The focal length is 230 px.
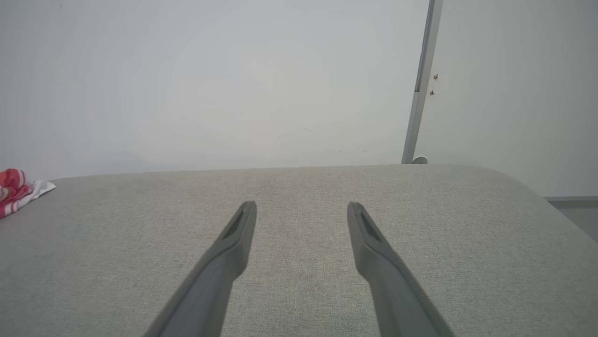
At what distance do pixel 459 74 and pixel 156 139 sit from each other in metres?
0.790

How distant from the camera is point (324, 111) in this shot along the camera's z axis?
0.563 metres

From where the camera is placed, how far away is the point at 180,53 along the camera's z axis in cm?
51.0

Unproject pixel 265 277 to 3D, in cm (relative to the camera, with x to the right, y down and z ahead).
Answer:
(-3.4, 11.3, 23.9)

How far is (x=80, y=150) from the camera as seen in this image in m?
0.641

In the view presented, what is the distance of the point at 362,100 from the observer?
0.547m

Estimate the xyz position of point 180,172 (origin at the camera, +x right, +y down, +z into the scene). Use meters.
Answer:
(-0.247, 0.009, 0.482)

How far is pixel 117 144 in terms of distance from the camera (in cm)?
62.8

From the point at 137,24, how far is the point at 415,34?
0.593 metres

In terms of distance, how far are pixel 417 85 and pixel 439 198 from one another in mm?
330

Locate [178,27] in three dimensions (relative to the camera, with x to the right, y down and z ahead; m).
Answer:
(-0.257, -0.299, 0.485)

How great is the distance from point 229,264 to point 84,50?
706 millimetres

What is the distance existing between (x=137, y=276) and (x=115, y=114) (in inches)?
20.25

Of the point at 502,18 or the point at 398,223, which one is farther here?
the point at 502,18

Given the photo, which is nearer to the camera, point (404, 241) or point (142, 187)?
point (404, 241)

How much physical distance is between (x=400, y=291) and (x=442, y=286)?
208 millimetres

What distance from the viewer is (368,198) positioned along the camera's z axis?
34.2 centimetres

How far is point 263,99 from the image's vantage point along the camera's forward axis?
0.555m

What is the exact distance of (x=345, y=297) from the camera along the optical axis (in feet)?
0.713

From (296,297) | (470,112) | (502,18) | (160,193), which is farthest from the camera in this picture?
(470,112)

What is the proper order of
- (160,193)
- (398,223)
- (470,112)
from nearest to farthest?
(398,223) → (160,193) → (470,112)

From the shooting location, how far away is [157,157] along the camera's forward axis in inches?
25.36

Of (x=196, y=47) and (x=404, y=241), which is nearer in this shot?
(x=404, y=241)
